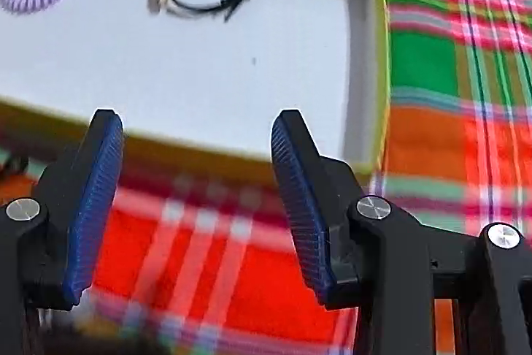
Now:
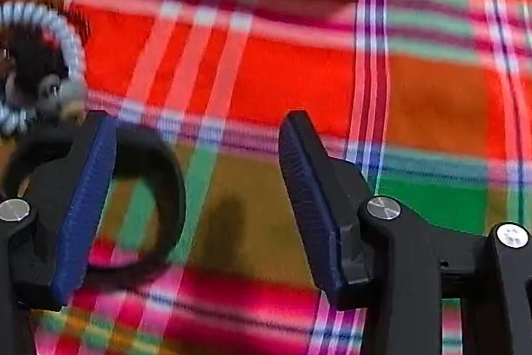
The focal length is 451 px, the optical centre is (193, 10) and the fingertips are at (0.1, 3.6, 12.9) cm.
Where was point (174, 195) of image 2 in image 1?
out of view
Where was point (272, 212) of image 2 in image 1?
out of view
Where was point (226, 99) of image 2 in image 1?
[224, 307]
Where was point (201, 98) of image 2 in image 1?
[201, 304]
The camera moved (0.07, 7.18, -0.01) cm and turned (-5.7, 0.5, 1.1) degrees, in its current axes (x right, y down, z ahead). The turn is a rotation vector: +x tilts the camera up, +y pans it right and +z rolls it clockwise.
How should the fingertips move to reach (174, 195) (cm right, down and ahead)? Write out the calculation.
In image 1: out of view, so can't triangulate
Estimated depth ≈ 14.2 cm
Right of the camera ≈ -0.6 cm
Down from the camera ≈ 6.2 cm
Offset = (right, down, depth) - fingertips = (-0.6, 6.2, 14.2) - (0.1, 3.6, 12.9) = (-0.7, 2.6, 1.3) cm
If I closed now, would that point be between the fingertips? no
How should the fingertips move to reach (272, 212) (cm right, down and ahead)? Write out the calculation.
In image 1: out of view, so can't triangulate
Estimated depth ≈ 13.6 cm
Right of the camera ≈ 2.6 cm
Down from the camera ≈ 6.6 cm
Offset = (right, down, depth) - fingertips = (2.6, 6.6, 13.6) - (0.1, 3.6, 12.9) = (2.5, 3.0, 0.7) cm
If I closed now, would that point be between the fingertips? no
